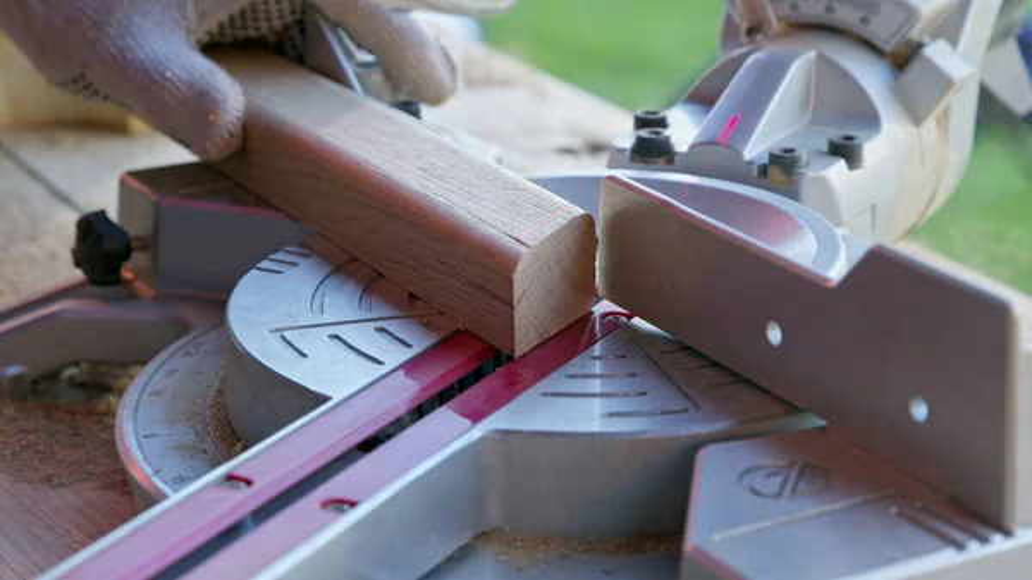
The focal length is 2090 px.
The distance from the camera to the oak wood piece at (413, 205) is 766 mm.
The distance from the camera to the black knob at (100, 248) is 881 mm.
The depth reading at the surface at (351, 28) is 933 mm.
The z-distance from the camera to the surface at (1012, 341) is 613 mm.
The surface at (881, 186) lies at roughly 850 mm from the camera.
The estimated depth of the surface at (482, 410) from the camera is 698 mm.
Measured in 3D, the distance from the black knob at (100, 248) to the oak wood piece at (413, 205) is 180 mm.
